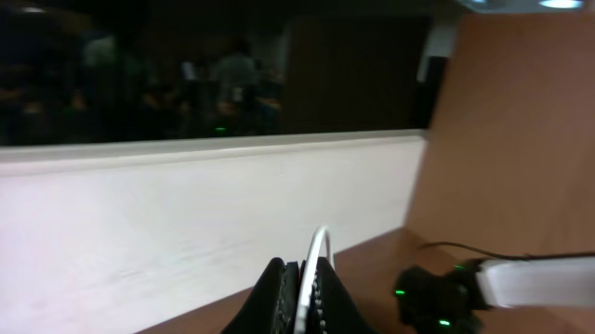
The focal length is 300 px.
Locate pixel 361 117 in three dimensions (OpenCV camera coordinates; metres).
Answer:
(0.199, -0.162, 0.978)

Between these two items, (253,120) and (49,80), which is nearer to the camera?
(49,80)

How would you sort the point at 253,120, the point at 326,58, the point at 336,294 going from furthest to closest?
the point at 326,58 > the point at 253,120 > the point at 336,294

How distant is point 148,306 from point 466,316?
0.570 metres

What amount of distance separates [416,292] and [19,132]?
0.781 meters

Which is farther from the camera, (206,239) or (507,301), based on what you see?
(206,239)

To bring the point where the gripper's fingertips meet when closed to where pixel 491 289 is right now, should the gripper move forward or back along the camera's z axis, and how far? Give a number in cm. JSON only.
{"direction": "forward", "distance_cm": 32.5}

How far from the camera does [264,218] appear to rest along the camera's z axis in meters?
0.708

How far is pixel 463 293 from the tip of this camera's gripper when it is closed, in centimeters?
45.0

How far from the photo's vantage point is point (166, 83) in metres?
0.694

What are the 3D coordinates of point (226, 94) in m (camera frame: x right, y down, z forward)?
(-0.189, -0.189, 0.777)

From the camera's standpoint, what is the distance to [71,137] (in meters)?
0.612

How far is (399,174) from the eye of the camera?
3.406 feet

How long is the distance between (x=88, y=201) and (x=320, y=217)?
1.788 ft

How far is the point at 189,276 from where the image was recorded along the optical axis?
630 mm

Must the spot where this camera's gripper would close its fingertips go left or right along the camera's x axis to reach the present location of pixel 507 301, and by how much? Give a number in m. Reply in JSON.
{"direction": "right", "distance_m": 0.285}

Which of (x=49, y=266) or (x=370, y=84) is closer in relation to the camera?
(x=49, y=266)

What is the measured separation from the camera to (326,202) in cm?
83.7

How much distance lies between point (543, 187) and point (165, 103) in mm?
1017

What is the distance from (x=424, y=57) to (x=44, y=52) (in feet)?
3.379

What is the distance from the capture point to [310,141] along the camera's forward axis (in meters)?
0.732

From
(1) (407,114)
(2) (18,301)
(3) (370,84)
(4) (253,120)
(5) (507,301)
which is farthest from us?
(1) (407,114)

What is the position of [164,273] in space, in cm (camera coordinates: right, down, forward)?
(-26.6, 20.8, 58.8)

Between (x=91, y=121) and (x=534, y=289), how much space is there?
82.3 cm

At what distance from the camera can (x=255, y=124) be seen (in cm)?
83.3

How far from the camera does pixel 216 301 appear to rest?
2.288 ft

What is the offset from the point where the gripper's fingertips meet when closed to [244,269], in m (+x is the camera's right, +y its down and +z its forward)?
(-0.130, 0.212, 0.629)
